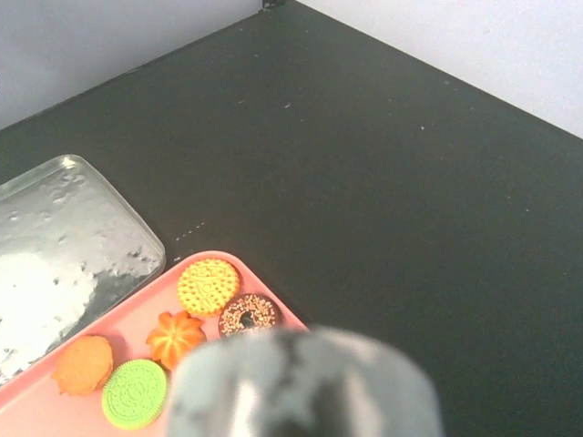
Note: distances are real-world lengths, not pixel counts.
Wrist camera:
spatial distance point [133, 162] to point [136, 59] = 249 millimeters
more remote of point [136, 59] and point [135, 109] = Point [136, 59]
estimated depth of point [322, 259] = 336 millimeters
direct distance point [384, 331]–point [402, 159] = 188 millimeters
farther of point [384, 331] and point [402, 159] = Point [402, 159]
